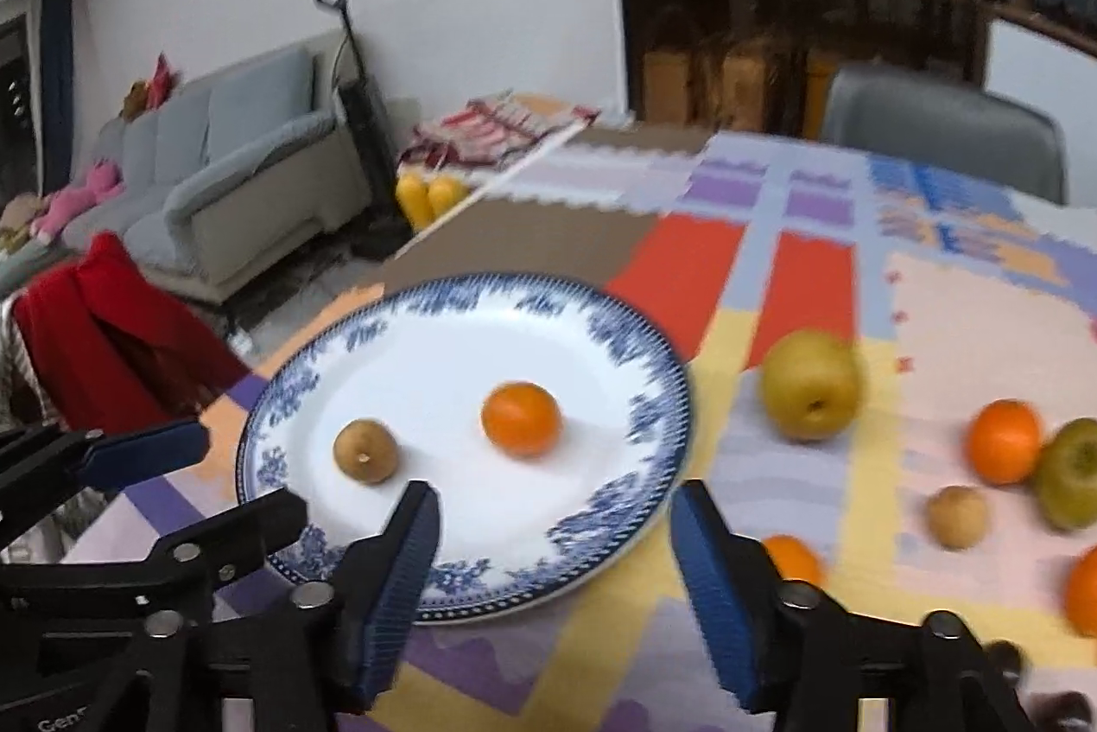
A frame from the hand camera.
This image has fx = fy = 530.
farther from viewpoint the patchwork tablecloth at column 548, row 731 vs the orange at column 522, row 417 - The orange
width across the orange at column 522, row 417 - 3 cm
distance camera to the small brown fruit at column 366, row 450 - 21 cm
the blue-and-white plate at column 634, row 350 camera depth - 26 cm
